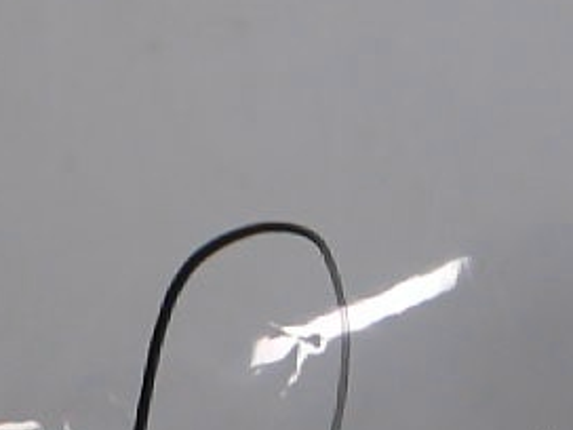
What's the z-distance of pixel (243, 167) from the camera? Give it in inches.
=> about 14.0 inches
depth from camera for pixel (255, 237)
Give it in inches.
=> about 13.8 inches
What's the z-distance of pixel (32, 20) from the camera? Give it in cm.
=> about 31.9 centimetres
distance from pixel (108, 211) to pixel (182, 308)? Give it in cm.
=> about 3.9 centimetres
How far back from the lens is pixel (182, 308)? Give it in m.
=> about 0.329 metres
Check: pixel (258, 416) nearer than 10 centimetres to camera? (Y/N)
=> N
